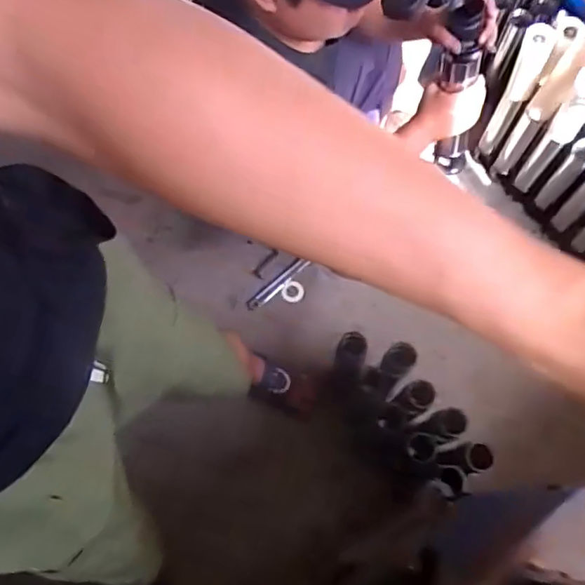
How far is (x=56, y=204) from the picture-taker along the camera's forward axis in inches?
22.13

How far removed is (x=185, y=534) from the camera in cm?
135.9

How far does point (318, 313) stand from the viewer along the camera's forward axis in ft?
5.143

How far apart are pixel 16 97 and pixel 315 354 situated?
4.524 ft

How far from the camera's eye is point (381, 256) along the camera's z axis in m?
0.240

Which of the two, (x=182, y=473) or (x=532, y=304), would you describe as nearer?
(x=532, y=304)

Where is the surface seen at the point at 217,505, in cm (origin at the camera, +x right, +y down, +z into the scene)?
(-18.4, 52.5, 137.9)

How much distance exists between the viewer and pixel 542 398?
1.350 metres

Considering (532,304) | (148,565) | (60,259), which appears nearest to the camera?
(532,304)

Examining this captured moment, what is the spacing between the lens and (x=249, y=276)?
62.72 inches

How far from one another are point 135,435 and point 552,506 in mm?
1119

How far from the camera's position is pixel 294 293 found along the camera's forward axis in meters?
1.566

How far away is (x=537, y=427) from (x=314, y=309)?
2.089 ft

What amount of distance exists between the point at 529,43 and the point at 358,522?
1161mm

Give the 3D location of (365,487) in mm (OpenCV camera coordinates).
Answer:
(175, 467, 1337)

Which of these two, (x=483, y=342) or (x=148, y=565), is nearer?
(x=148, y=565)

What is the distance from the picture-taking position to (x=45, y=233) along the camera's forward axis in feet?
1.734

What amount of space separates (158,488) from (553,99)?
135.9 centimetres

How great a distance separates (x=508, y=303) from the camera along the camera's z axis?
25.1cm

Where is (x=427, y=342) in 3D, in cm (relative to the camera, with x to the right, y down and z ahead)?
(36.2, 13.4, 149.8)

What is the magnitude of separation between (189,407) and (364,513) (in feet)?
1.658

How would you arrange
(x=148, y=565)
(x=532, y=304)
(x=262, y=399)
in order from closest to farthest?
(x=532, y=304), (x=148, y=565), (x=262, y=399)

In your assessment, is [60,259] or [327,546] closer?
[60,259]
